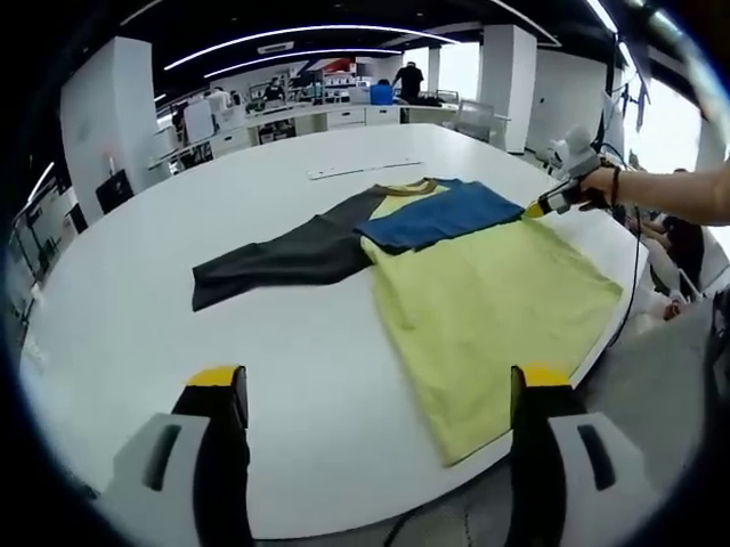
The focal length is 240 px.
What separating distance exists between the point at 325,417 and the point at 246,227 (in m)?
0.331

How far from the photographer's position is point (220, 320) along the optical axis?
226 millimetres

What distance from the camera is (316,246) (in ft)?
1.022

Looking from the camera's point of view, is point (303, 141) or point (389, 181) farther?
point (303, 141)

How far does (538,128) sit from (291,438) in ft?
18.846

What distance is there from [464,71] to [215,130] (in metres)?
5.315

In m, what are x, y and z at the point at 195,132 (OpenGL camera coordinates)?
(-1.679, 1.260, -1.498)

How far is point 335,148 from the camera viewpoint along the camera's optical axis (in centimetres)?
70.2

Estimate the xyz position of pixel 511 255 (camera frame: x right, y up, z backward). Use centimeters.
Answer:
(19.0, 1.7, -30.0)

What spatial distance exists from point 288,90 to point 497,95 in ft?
15.563

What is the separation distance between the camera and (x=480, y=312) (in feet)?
0.757

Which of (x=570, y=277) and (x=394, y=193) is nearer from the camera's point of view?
(x=570, y=277)

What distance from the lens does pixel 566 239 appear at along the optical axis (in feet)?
1.100

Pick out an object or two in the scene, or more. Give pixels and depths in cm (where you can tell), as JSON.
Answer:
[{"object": "garment", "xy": [479, 308], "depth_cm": 23.5}, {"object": "white table", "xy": [137, 342]}]

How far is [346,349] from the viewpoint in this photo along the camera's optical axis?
209 mm

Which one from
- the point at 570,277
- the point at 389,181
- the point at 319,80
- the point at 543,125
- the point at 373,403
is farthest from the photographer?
the point at 319,80

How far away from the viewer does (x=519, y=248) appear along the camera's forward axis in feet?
1.022

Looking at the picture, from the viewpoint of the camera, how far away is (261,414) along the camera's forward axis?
0.516ft
